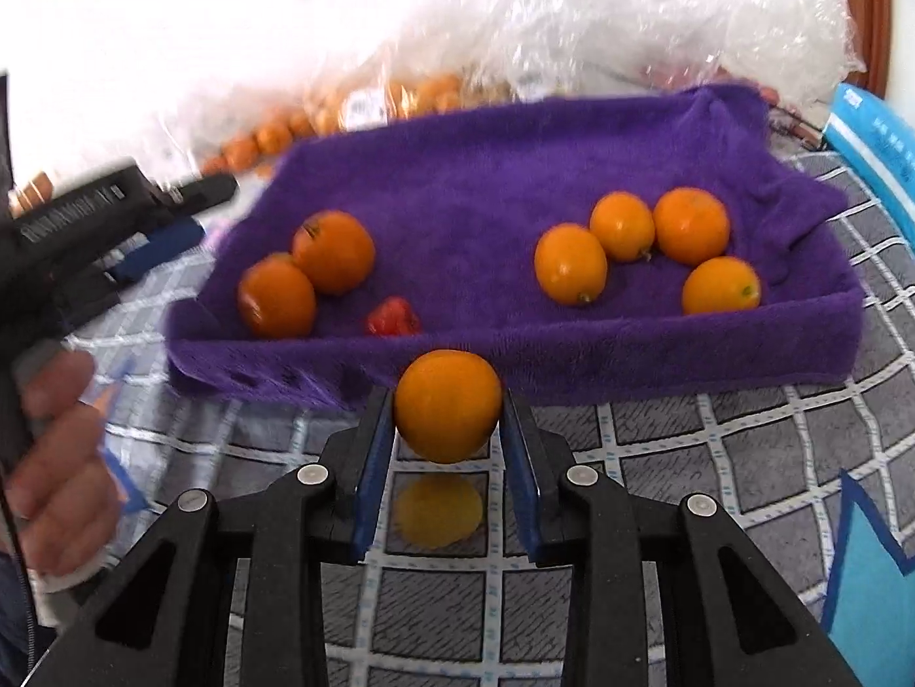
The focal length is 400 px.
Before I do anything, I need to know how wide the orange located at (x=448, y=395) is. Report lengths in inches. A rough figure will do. Approx. 1 inch.
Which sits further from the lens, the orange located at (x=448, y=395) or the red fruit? The red fruit.
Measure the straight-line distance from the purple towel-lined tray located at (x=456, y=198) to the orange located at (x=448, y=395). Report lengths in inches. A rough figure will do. Approx. 7 inches.
